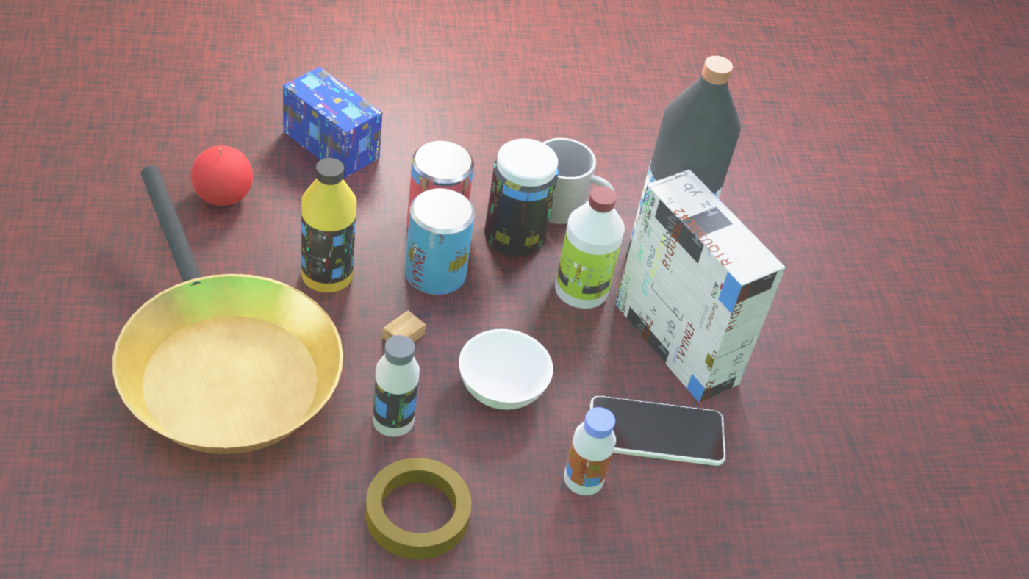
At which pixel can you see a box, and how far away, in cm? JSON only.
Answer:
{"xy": [697, 284], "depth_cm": 141.2}

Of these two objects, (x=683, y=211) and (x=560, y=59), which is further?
(x=560, y=59)

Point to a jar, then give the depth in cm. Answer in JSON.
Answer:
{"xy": [521, 197], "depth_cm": 153.0}

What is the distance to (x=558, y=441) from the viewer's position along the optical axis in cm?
142.6

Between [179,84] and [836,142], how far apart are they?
0.91 m

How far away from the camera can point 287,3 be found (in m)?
1.91

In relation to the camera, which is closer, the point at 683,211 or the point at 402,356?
the point at 402,356

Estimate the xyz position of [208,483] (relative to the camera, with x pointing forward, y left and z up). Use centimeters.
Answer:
(133.5, 31.3, -19.8)

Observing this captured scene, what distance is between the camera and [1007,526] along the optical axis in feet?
4.67

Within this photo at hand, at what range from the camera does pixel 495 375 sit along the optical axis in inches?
57.99

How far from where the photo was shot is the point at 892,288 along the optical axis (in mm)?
1654

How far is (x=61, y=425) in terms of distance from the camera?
136.1 cm

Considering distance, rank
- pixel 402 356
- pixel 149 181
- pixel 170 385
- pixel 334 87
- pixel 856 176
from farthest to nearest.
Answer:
pixel 856 176 > pixel 334 87 > pixel 149 181 > pixel 170 385 > pixel 402 356

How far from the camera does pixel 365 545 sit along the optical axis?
1.31 m

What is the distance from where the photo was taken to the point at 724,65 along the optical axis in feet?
4.61

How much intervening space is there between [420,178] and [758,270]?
0.42 metres

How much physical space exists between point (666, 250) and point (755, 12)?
0.74 meters

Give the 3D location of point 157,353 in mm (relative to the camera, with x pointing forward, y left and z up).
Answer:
(1435, 392, -71)

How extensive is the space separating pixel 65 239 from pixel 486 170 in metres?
0.53
